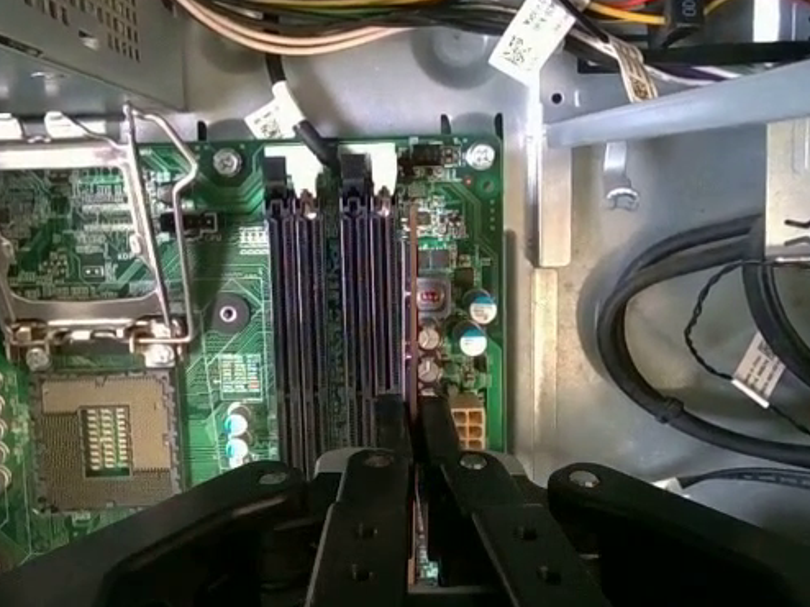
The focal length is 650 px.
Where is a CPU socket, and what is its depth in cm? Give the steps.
Position in the image: (104, 435)
Edge pixels: (37, 444), (176, 438)
Span in the image = sqrt((176 - 37)^2 + (444 - 438)^2) = 139 px
True span ≈ 4.1 cm
Distance from the camera = focal length * true span / span in the image = 650 * 4.1 / 139 = 19.2 cm
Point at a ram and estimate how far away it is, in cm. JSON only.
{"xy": [409, 312], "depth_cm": 18.3}
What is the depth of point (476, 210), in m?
0.188
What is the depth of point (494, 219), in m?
0.188
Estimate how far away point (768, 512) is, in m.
0.207
